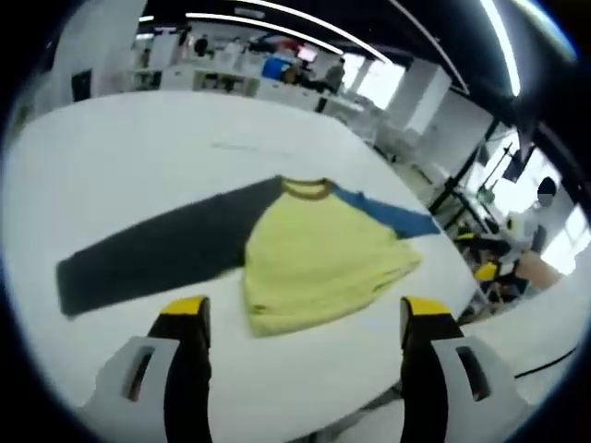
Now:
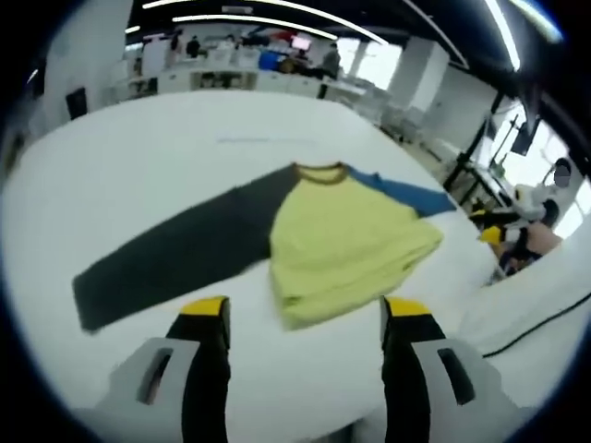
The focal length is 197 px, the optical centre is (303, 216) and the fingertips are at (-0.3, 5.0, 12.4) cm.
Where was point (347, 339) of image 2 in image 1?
[313, 351]
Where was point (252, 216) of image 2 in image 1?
[232, 224]
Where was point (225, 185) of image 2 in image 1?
[211, 190]
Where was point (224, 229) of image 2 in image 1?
[204, 233]
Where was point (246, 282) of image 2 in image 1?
[218, 287]
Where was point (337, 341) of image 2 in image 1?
[303, 352]
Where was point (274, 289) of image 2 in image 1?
[244, 296]
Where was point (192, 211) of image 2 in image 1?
[176, 213]
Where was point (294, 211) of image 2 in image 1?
[273, 223]
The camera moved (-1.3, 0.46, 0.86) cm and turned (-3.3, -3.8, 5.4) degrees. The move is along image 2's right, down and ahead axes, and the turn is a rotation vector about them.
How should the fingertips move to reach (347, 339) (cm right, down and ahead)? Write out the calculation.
Match in image 1: (313, 351)
Lens distortion: too large to triangulate
Depth by eye ~ 19.3 cm
Right of the camera ~ 5.1 cm
Down from the camera ~ 14.4 cm
From the fingertips = (right, down, depth) - fingertips = (5.1, 14.4, 19.3) - (-0.3, 5.0, 12.4) = (5.4, 9.4, 6.9) cm
Between the fingers? no
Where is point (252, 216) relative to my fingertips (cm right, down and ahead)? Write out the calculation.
Match in image 1: (232, 224)
Lens distortion: small
Without the rotation = (232, 224) rotated by (3.3, 3.8, -5.4) degrees = (247, 219)
Disparity in x = 247 - 252 = -5 px, too small to triangulate
Depth by eye ~ 28.8 cm
Right of the camera ~ -7.7 cm
Down from the camera ~ 0.0 cm
From the fingertips = (right, down, depth) - fingertips = (-7.7, 0.0, 28.8) - (-0.3, 5.0, 12.4) = (-7.4, -5.0, 16.4) cm
Between the fingers? no
